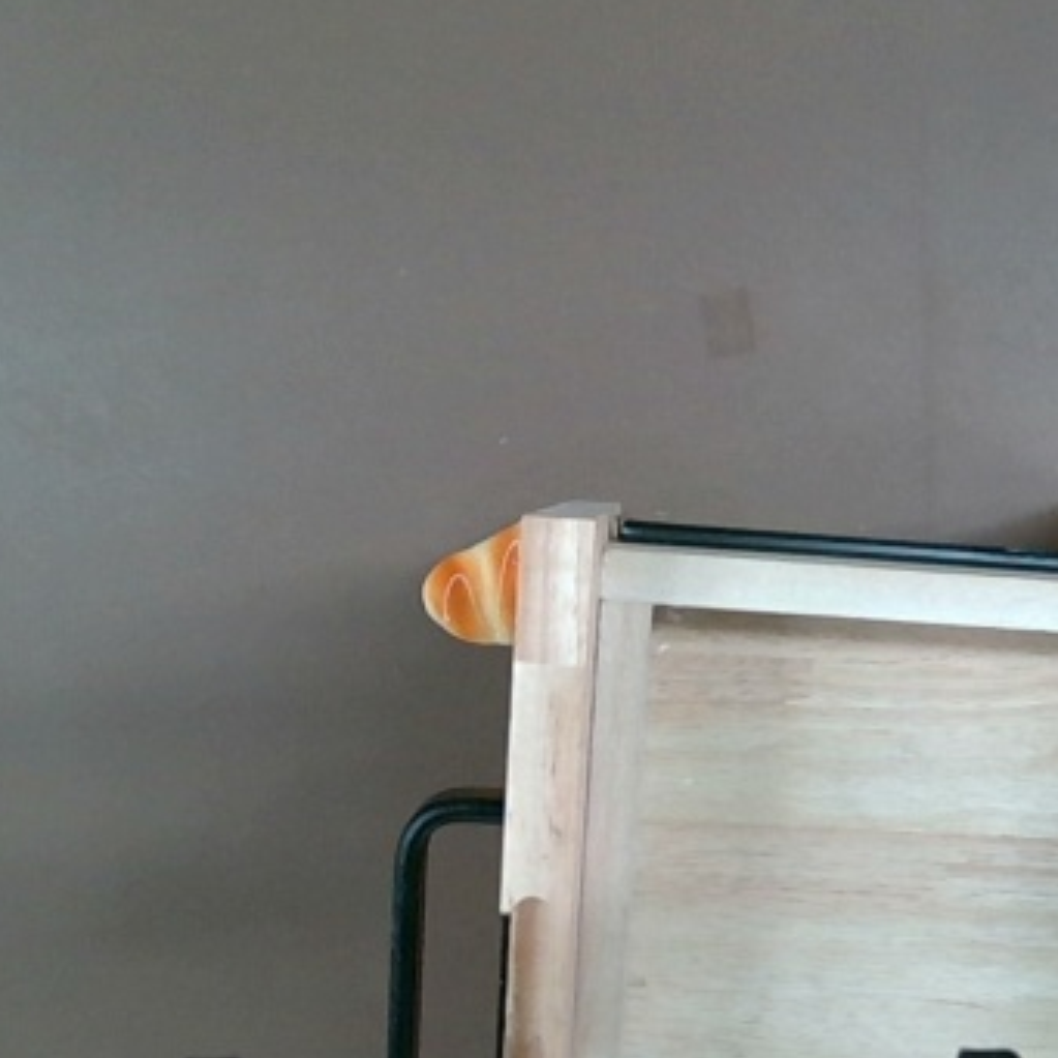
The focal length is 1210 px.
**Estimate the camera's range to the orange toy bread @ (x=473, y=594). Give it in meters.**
0.547

